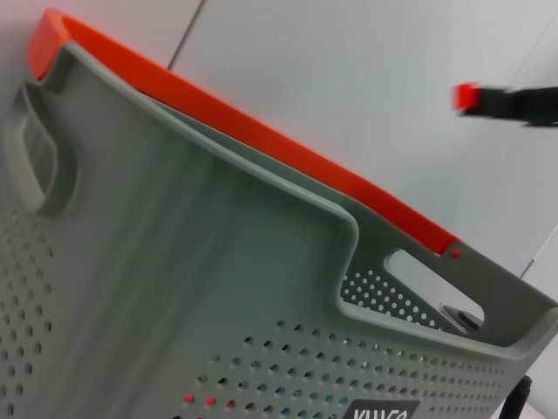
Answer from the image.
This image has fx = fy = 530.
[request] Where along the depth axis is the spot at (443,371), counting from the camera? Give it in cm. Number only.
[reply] 29.1
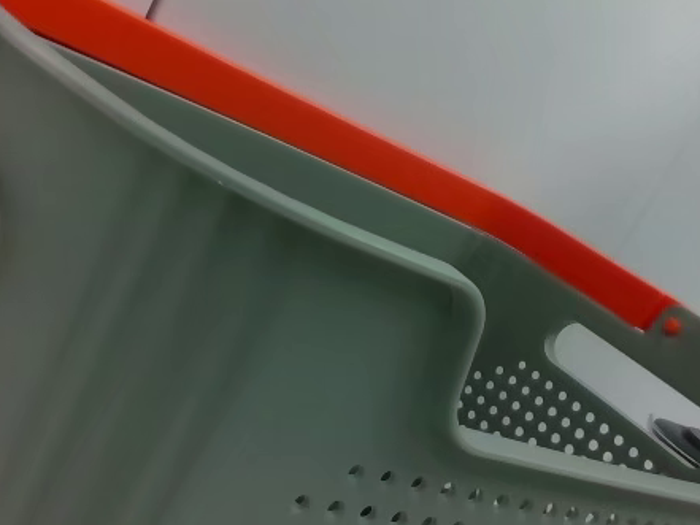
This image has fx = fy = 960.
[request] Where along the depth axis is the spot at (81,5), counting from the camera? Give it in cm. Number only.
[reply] 37.9
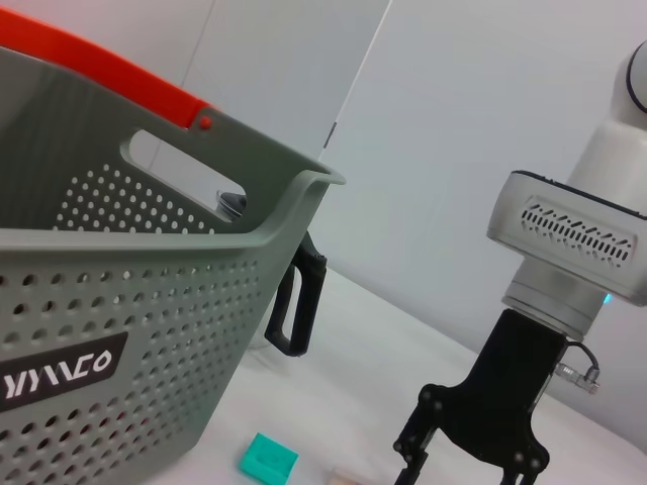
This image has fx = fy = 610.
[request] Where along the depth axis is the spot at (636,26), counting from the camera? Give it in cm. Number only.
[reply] 78.8
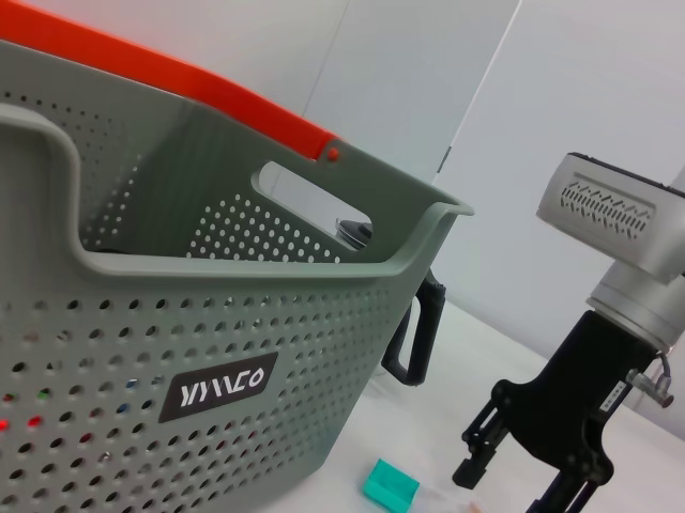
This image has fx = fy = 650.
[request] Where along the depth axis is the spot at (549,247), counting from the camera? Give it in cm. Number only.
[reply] 90.6
